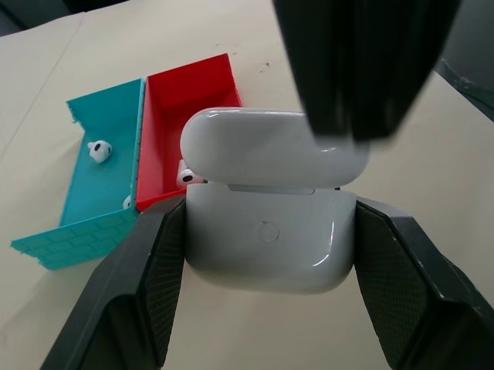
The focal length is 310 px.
Jaw opening for the white case at [270, 231], in centimeters? Use a full sentence. Answer: The width across the white case at [270, 231] works out to 4.9 cm.
farther from camera: the red tray at [166, 116] or the white case at [270, 231]? Use a full sentence. Answer: Between the red tray at [166, 116] and the white case at [270, 231], the more distant from the lens is the red tray.
